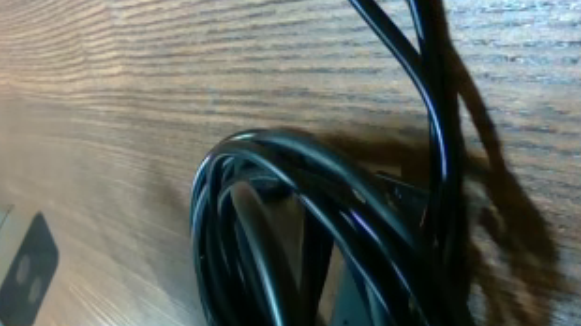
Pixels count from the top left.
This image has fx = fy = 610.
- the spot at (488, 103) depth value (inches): 3.9
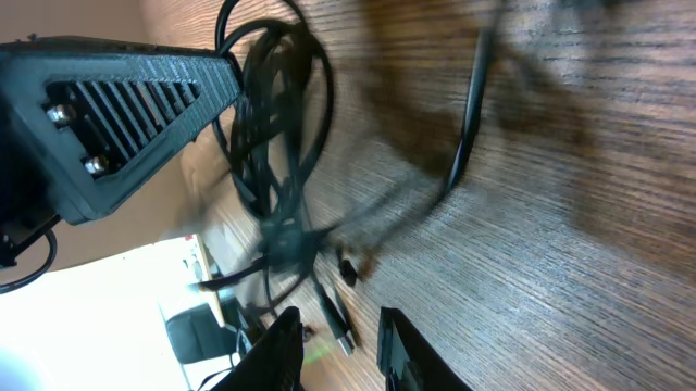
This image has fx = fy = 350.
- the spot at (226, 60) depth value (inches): 5.2
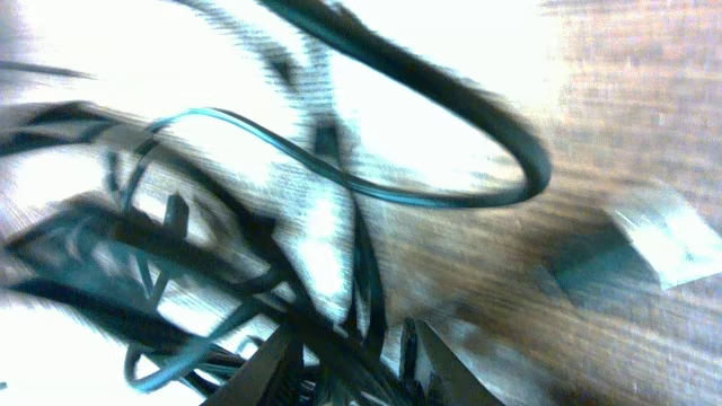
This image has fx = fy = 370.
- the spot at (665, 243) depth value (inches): 3.1
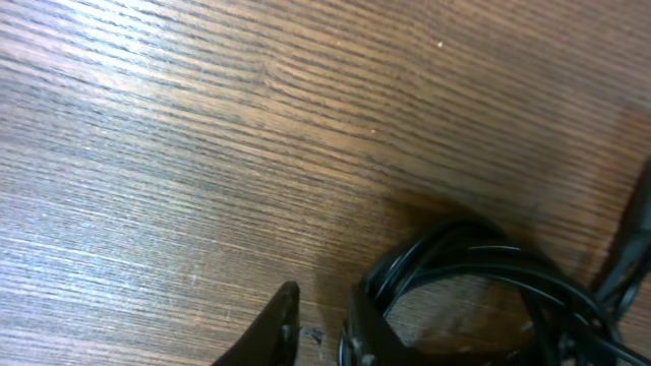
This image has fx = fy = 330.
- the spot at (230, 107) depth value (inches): 3.9
